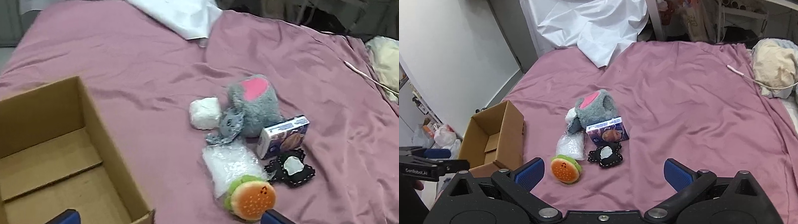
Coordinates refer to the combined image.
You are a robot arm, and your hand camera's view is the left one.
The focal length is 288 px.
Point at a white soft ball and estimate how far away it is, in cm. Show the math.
Position in the image: (204, 113)
Opposite edges: (203, 98), (206, 130)
Apparent span = sqrt((206 - 203)^2 + (130 - 98)^2) = 32 px
Actual span ≈ 4.6 cm
Distance from the camera = focal length * actual span / apparent span = 288 * 4.6 / 32 = 41.4 cm
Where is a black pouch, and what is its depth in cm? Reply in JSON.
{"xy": [290, 169], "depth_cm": 35.8}
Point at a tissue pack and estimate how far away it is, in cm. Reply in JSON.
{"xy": [283, 136], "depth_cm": 35.9}
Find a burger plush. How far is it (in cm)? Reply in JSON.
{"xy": [251, 197], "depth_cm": 30.8}
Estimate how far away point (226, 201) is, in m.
0.32
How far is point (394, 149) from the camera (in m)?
0.44
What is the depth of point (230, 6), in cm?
87.9
